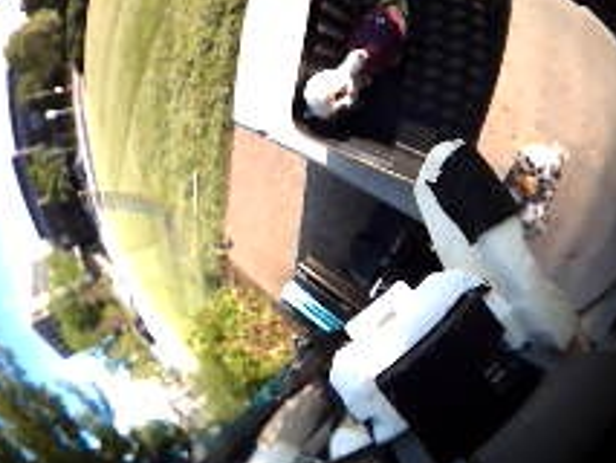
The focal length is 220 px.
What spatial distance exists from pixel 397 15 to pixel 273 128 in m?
0.410

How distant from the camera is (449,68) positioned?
0.924ft

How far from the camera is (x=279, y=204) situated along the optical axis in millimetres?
1438

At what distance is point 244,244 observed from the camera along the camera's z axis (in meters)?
1.885

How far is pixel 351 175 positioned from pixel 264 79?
34.5 cm

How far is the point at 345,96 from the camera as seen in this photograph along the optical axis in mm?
320

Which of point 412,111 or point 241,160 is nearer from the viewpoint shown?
point 412,111

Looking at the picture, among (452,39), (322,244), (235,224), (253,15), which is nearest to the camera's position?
(452,39)

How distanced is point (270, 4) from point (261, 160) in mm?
1020

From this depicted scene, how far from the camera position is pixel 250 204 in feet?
5.282

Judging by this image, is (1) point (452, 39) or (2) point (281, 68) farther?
(2) point (281, 68)

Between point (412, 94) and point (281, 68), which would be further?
point (281, 68)

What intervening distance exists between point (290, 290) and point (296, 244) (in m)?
1.008

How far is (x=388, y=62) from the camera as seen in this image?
11.38 inches

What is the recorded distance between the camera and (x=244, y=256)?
6.438 ft

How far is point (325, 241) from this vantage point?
4.430 feet

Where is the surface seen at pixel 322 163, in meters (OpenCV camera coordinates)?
(0.038, -0.166, 0.528)

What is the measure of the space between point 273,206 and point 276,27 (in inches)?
45.26

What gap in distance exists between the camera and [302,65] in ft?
0.974

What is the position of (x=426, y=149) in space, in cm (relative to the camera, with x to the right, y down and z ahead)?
(23.0, -14.7, 37.6)

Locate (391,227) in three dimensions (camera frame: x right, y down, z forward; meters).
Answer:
(0.274, -0.008, 0.709)

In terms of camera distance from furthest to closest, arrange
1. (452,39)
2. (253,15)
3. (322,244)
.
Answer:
1. (322,244)
2. (253,15)
3. (452,39)

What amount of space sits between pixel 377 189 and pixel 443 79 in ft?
0.869
